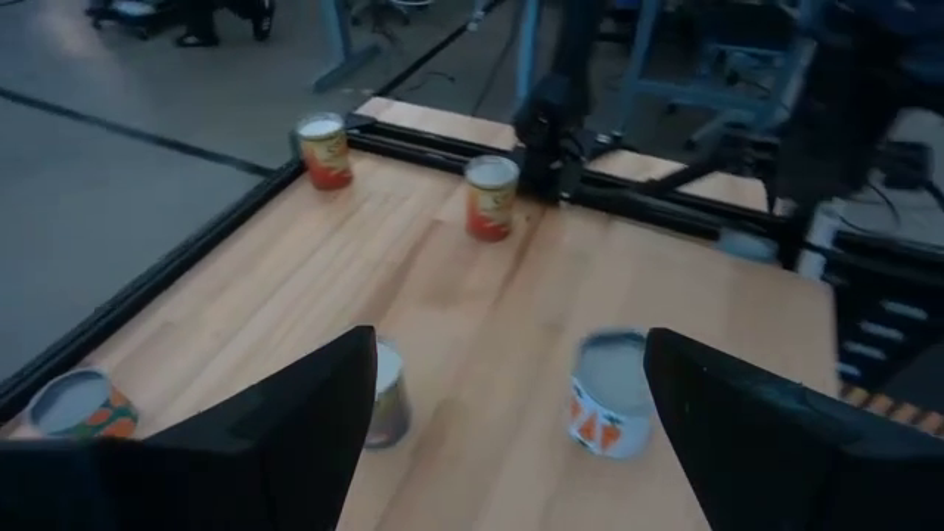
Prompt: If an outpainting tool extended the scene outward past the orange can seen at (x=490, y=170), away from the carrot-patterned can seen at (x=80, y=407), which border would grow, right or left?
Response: right

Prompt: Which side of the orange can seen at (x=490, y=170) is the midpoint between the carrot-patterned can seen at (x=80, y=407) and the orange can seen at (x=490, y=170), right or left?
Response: left

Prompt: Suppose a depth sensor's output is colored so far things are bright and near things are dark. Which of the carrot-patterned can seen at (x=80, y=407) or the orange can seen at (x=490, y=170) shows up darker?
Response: the carrot-patterned can

